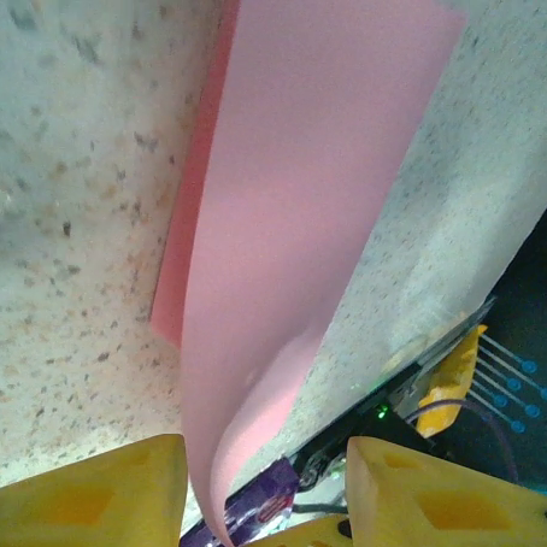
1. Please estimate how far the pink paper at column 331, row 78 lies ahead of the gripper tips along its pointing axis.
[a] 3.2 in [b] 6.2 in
[a] 3.2 in
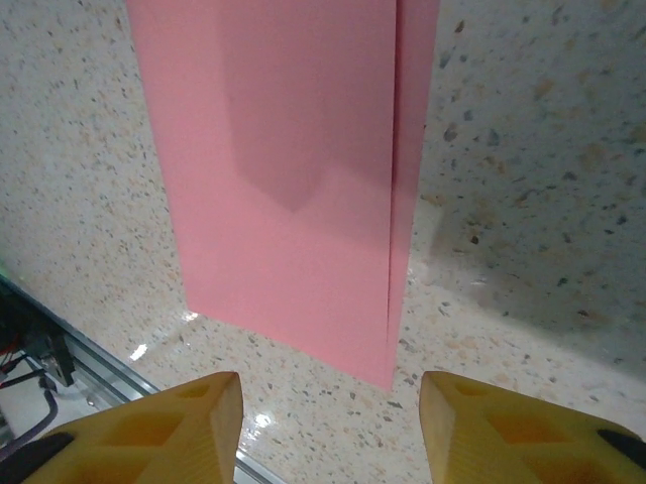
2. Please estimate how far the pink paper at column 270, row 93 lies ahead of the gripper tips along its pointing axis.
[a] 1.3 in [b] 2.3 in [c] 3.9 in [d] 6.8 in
[b] 2.3 in
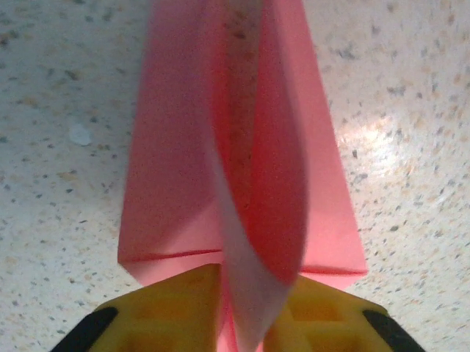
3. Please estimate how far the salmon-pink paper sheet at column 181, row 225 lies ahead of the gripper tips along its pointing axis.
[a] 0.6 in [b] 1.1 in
[b] 1.1 in
